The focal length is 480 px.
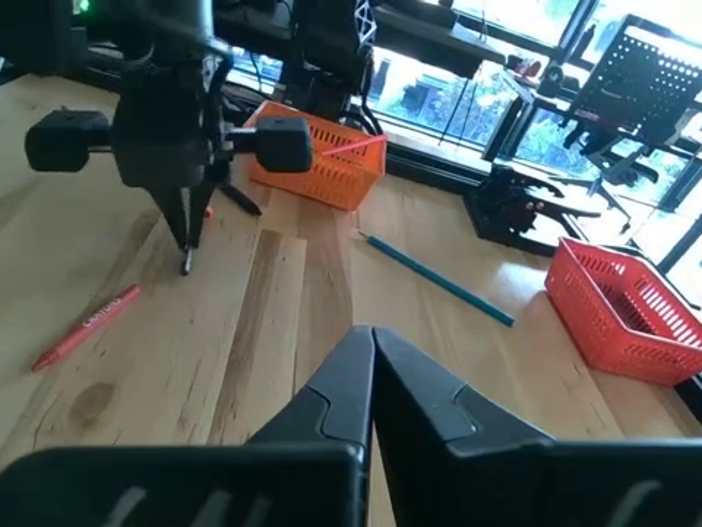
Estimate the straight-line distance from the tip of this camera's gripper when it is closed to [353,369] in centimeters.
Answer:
2.9

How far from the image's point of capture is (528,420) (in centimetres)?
35.1

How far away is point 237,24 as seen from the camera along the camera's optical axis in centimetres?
86.9

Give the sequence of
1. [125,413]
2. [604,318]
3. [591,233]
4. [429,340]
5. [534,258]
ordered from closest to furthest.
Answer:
[125,413]
[429,340]
[604,318]
[534,258]
[591,233]

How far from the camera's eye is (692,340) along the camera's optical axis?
1.458ft

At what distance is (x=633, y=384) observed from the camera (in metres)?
0.43

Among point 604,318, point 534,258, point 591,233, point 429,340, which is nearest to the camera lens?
point 429,340

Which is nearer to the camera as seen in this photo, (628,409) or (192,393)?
(192,393)

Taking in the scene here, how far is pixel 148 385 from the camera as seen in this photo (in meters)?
0.27

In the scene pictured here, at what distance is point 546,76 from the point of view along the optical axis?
7.626ft

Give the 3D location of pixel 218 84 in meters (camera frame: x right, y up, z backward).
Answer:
(-0.080, 0.109, -0.284)

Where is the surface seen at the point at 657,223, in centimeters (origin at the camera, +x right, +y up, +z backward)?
(219.9, 28.9, -349.0)

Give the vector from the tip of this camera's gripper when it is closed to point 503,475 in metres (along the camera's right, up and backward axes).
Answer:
(0.008, 0.000, 0.066)

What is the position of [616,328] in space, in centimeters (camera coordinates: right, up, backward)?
(22.1, -5.4, -40.4)

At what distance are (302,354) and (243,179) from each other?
24.5cm

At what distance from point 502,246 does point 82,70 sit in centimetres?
55.0

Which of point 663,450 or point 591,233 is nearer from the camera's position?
point 663,450

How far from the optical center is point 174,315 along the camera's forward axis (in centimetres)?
31.6

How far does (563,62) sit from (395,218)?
11.033 ft

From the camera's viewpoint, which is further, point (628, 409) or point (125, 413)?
point (628, 409)

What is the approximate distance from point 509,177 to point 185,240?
0.42 m

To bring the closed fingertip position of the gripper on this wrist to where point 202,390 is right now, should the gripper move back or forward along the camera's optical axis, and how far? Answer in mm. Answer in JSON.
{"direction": "forward", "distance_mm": 167}

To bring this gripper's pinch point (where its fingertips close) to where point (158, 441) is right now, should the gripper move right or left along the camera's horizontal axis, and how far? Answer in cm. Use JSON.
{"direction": "left", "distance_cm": 10.6}

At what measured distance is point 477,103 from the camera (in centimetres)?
331.3

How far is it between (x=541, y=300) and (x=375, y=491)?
1.026ft

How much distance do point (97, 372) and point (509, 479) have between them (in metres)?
0.27

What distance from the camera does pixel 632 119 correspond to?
7.060 feet
